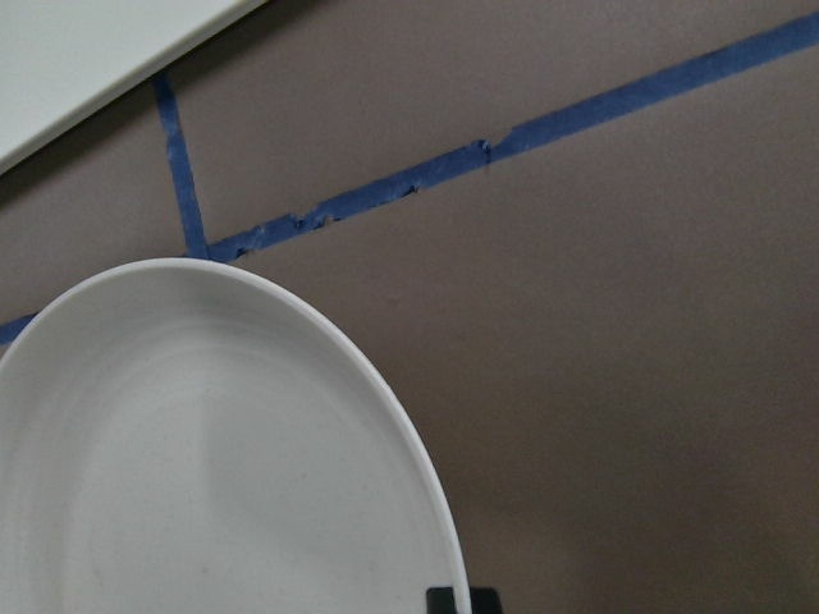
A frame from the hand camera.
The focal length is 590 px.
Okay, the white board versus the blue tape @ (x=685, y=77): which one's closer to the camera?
The blue tape.

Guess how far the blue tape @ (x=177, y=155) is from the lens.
25.5 centimeters.

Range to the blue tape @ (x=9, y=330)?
28.2 centimeters.

